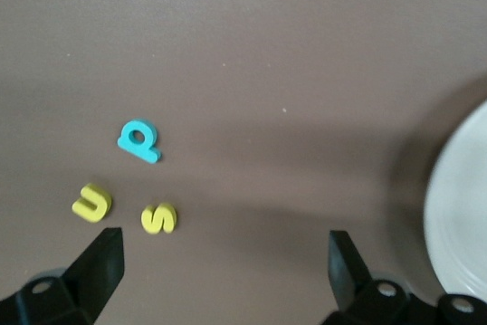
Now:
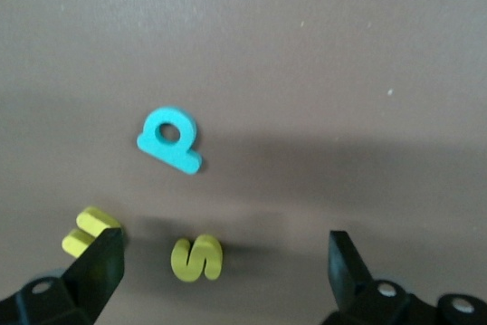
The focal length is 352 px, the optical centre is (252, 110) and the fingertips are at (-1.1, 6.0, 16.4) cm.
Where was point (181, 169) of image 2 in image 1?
[146, 160]
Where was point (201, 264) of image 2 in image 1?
[160, 222]
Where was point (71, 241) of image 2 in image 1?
[77, 205]
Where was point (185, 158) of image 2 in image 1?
[148, 153]
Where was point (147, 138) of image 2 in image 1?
[123, 139]
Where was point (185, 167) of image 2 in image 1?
[148, 159]
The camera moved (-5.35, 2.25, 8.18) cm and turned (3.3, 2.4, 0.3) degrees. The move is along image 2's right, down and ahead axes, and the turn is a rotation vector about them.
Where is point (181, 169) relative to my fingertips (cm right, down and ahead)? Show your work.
Match in image 1: (146, 160)
Lens distortion: small
Without the rotation = (146, 160) rotated by (-3.3, -2.4, -0.3) degrees = (129, 182)
Shift in x = 129 - 181 = -52 px
Pixels from centre = 129 - 252 = -123 px
Depth = (focal length * move right - pixels from centre * move ahead) / shift = (352 * (-5.35) - (-123) * 8.18) / (-52) = (-1883.2 - (-1006.14)) / (-52) = -877.06 / (-52) = 16.9 cm
Right of the camera = (x - centre x) * depth / focal length = (181 - 252) * 16.9 / 352 = -3.4 cm
Down from the camera = (y - centre y) * depth / focal length = (169 - 110) * 16.9 / 352 = 2.8 cm
Offset = (right, down, depth) - fingertips = (-3.4, 2.8, 16.9) - (-1.1, 6.0, 16.4) = (-2.3, -3.2, 0.5) cm
Between the fingers? no
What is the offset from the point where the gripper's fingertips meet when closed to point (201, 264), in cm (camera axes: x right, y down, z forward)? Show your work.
Match in image 1: (160, 222)
Lens distortion: small
Without the rotation = (160, 222) rotated by (-3.3, -2.4, -0.3) degrees = (143, 247)
Shift in x = 143 - 201 = -58 px
Pixels from centre = 143 - 252 = -109 px
Depth = (focal length * move right - pixels from centre * move ahead) / shift = (352 * (-5.35) - (-109) * 8.18) / (-58) = (-1883.2 - (-891.62)) / (-58) = -991.58 / (-58) = 17.1 cm
Right of the camera = (x - centre x) * depth / focal length = (201 - 252) * 17.1 / 352 = -2.5 cm
Down from the camera = (y - centre y) * depth / focal length = (264 - 110) * 17.1 / 352 = 7.5 cm
Offset = (right, down, depth) - fingertips = (-2.5, 7.5, 17.1) - (-1.1, 6.0, 16.4) = (-1.4, 1.5, 0.7) cm
Between the fingers? maybe
